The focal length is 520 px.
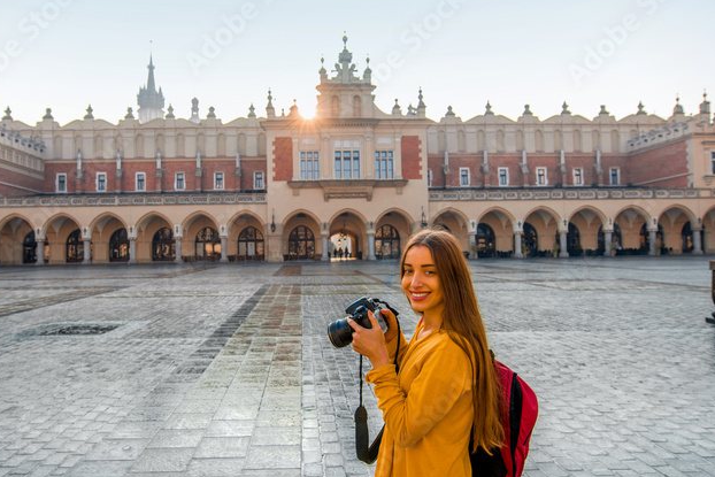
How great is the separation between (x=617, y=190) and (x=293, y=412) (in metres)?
38.9

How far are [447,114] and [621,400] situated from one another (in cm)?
4158

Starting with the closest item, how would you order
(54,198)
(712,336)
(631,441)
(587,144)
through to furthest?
(631,441), (712,336), (54,198), (587,144)

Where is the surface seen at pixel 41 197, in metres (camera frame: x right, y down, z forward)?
(-22.88, -2.99, 36.05)

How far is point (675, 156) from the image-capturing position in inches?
1631

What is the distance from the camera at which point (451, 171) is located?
43.8m

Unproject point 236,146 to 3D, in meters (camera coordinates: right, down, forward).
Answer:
(-10.14, -7.60, 42.41)

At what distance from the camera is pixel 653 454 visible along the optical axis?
155 inches

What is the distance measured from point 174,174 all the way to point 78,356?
37.6 m

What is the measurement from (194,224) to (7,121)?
64.8 ft

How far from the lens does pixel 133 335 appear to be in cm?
845

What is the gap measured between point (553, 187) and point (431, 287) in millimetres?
43049

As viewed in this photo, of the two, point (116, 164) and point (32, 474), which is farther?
point (116, 164)

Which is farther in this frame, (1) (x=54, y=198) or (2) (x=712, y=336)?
(1) (x=54, y=198)

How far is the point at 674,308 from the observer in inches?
441

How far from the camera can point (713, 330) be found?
8.67 metres

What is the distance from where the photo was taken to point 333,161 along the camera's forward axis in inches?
1454

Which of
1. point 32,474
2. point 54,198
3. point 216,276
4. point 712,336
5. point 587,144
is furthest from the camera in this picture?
point 587,144

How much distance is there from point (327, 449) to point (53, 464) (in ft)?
6.46

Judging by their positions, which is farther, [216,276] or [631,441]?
[216,276]

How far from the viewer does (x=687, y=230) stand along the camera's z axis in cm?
4236

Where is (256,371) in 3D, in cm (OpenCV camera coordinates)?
(-123, 160, 619)

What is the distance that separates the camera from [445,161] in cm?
4351
